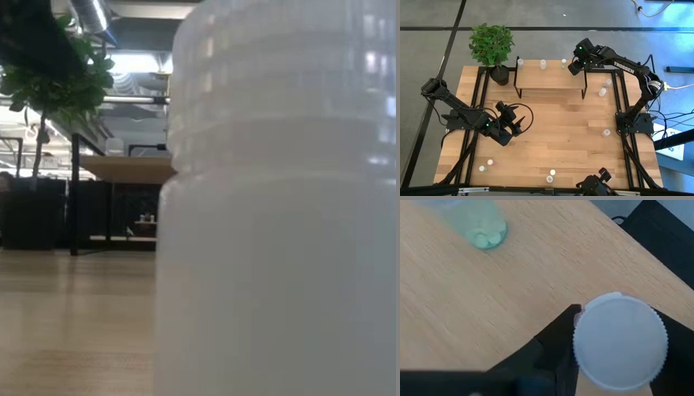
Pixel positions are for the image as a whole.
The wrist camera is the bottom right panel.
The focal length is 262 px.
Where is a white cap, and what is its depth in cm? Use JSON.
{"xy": [619, 342], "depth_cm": 7.4}
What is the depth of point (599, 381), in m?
0.074
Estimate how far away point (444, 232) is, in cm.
13.8
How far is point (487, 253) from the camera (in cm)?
13.7
